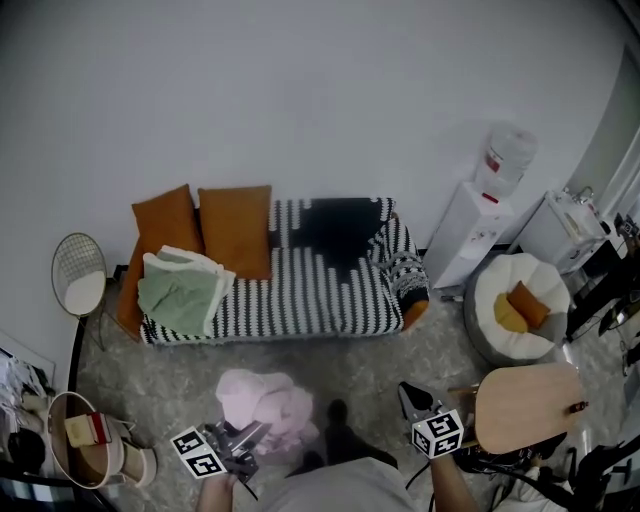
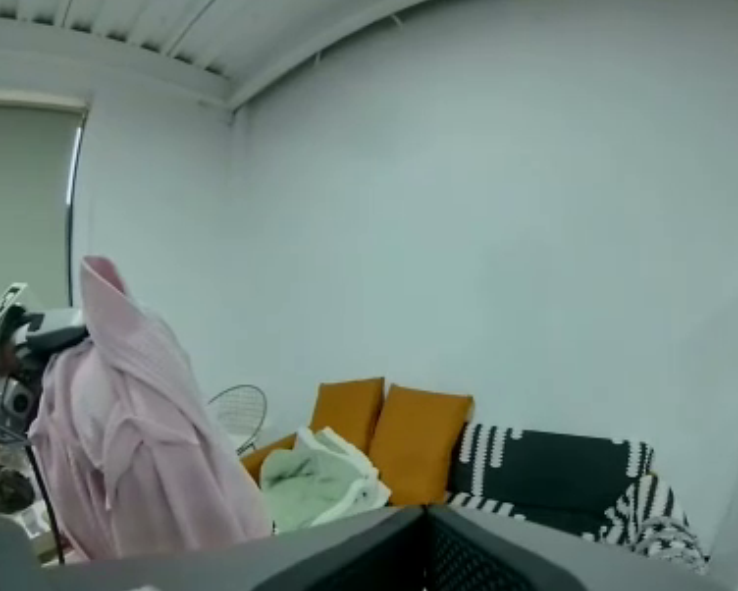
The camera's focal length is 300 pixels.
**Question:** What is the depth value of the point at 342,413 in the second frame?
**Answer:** 1.446 m

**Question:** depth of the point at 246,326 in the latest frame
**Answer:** 2.325 m

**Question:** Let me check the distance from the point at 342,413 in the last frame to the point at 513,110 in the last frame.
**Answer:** 1.634 m

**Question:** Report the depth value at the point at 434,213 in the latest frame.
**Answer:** 1.379 m

